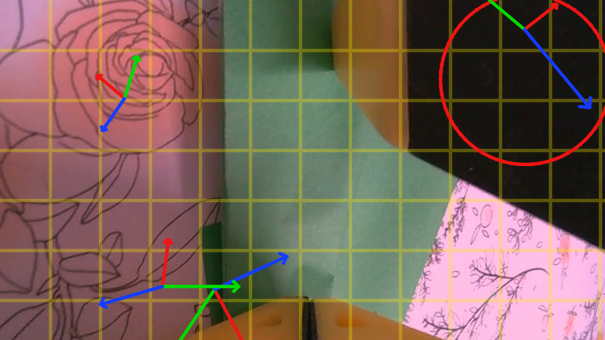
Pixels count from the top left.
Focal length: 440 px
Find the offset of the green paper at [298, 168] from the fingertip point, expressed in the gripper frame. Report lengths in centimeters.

Left 0.2 cm / up 3.0 cm / forward 1.1 cm.

